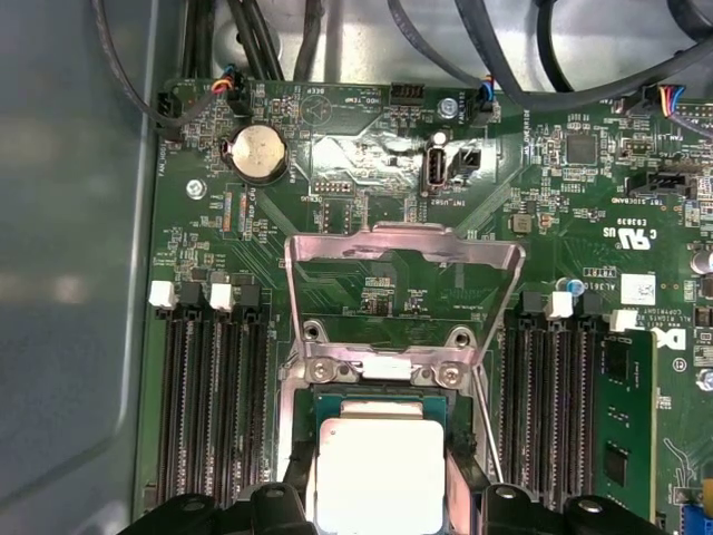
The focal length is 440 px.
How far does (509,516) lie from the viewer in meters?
0.096

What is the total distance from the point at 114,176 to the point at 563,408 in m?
0.176

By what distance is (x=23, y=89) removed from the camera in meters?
0.105

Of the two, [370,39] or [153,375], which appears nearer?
[153,375]

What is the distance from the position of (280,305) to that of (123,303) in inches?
2.15

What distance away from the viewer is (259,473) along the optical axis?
161mm

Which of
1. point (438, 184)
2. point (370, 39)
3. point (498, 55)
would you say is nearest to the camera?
point (498, 55)

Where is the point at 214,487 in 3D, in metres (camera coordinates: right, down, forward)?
(-0.051, 0.078, 0.160)

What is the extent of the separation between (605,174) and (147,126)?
17.4 cm

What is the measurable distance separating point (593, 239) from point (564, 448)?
0.257ft

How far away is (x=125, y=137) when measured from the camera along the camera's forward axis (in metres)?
0.150

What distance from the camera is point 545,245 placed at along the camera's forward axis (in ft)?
0.547

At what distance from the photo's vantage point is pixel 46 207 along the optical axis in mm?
114

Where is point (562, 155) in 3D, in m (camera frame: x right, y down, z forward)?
(0.080, -0.045, 0.169)

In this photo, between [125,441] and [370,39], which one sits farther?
[370,39]

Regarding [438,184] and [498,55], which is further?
[438,184]

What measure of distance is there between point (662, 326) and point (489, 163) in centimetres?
9.0

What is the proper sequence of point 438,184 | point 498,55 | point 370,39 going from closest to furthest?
point 498,55
point 438,184
point 370,39

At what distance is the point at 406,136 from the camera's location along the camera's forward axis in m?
0.169

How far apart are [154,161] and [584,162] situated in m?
0.165

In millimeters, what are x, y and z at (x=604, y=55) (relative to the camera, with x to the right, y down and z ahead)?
(105, -92, 184)

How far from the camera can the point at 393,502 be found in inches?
5.92

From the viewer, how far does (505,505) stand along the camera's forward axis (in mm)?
101
